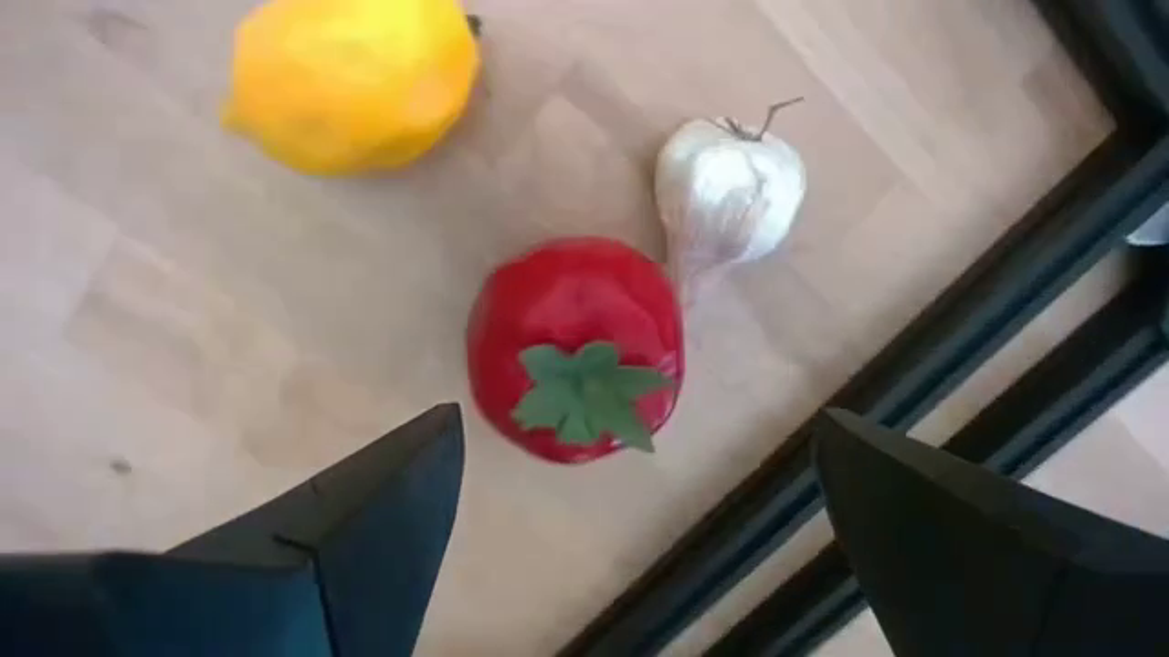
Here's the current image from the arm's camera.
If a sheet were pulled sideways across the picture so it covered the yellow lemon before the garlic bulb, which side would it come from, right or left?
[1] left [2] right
1
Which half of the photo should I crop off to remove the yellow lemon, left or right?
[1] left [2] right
1
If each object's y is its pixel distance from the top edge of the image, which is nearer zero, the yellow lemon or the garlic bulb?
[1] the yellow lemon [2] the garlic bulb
1
